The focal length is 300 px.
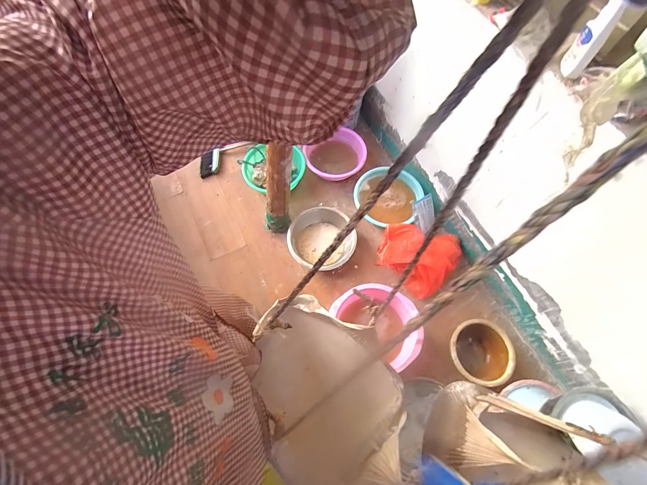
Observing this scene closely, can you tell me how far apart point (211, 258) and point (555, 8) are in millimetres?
1707

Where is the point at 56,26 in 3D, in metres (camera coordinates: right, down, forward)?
(-0.154, -0.125, 0.173)

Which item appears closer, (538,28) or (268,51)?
(268,51)

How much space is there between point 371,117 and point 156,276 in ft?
5.96

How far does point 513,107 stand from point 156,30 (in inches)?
6.89

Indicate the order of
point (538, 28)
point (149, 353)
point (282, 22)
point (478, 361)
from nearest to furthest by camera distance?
point (282, 22), point (149, 353), point (538, 28), point (478, 361)

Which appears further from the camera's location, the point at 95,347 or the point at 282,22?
the point at 95,347

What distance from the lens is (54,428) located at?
17.2cm

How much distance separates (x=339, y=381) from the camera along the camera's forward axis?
0.69 meters

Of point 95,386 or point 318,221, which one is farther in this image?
point 318,221

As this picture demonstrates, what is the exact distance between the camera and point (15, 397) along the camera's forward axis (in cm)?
16.5

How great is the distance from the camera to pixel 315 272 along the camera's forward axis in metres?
1.59

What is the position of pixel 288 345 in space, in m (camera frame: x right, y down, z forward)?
(-0.085, 0.248, 0.724)

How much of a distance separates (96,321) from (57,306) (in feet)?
0.09

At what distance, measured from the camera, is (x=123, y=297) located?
23.3cm

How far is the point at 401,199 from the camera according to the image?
1.61 meters

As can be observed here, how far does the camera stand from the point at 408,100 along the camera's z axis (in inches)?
59.80

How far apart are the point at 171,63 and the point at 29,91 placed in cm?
7.7

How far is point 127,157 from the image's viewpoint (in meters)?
0.21

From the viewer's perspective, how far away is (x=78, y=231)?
211 mm

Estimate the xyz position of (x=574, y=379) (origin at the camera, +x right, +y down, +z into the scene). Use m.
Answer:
(1.077, 0.587, 1.292)

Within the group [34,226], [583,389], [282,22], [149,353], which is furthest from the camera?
[583,389]

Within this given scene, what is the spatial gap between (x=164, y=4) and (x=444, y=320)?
1638 mm
